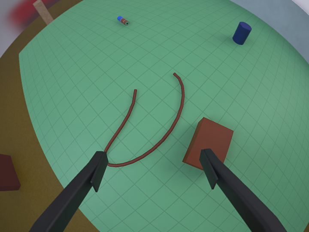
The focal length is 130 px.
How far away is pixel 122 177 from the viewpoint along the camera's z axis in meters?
0.20

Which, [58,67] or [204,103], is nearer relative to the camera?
[204,103]

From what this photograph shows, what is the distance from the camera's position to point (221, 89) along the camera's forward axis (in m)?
0.24

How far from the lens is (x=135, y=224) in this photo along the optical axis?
172mm

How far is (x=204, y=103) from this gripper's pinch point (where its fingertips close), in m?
0.15

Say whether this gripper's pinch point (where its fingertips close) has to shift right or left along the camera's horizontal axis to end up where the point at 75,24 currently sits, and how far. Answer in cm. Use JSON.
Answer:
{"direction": "left", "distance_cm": 28.1}

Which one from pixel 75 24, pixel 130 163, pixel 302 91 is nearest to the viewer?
pixel 130 163

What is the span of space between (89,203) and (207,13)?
58.1 cm

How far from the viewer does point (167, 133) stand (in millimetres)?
212

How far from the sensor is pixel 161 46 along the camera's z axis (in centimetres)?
27.7

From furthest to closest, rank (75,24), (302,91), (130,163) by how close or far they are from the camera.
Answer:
(75,24), (302,91), (130,163)

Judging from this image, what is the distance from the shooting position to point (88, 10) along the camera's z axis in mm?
378

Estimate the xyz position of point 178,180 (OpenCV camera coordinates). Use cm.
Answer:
(3.7, 10.1, 19.4)

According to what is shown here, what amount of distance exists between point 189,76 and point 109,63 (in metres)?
0.17

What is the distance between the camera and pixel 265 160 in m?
0.19

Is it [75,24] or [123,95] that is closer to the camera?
[123,95]

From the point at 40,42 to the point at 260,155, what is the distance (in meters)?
0.78

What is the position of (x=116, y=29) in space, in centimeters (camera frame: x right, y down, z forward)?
(-10.4, -24.0, 31.0)

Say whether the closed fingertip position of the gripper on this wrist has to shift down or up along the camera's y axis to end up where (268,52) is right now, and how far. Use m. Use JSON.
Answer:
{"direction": "up", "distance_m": 0.231}

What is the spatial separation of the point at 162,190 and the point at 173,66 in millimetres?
230

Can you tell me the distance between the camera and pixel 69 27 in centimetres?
34.9

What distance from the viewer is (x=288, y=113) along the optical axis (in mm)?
213

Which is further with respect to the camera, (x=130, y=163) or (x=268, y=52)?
(x=268, y=52)

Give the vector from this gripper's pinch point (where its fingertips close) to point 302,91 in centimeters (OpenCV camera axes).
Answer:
(45.6, -11.4, 10.7)

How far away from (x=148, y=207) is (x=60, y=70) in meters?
0.36

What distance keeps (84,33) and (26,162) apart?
1332 millimetres

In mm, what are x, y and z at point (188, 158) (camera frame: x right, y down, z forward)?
(46, 57, 172)
